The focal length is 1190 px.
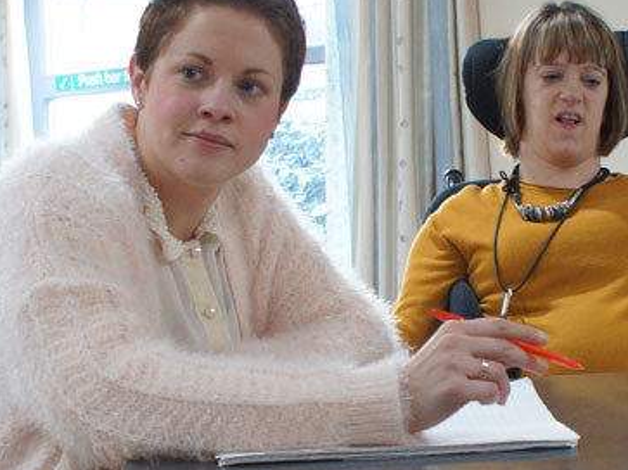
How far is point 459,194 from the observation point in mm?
2463

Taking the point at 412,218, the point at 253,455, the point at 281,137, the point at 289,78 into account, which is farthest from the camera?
the point at 281,137

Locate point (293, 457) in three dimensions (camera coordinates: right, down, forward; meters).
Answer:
(-0.02, 0.19, 1.04)

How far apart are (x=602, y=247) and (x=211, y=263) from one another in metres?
0.96

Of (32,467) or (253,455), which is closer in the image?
(253,455)

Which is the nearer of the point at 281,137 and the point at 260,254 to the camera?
the point at 260,254

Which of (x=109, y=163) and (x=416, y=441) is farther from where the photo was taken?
(x=109, y=163)

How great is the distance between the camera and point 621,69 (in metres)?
2.37

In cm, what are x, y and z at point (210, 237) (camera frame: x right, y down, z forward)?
(-13, 0, 152)

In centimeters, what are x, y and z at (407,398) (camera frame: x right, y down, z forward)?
(8, 15, 108)

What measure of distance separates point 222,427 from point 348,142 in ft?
10.2

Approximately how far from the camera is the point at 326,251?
5.30ft

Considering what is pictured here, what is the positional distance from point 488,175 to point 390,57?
0.54m

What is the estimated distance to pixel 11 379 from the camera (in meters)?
1.21

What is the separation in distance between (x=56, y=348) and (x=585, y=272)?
1.31 metres

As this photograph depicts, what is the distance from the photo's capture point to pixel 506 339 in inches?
43.1

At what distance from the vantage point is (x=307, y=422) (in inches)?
42.0

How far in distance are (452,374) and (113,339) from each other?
317mm

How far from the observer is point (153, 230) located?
4.71 ft

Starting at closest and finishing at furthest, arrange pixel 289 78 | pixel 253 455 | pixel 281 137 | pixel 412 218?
pixel 253 455, pixel 289 78, pixel 412 218, pixel 281 137

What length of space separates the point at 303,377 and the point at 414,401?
10 cm

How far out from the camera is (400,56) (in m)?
3.89

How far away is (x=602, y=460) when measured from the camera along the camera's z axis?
3.17ft
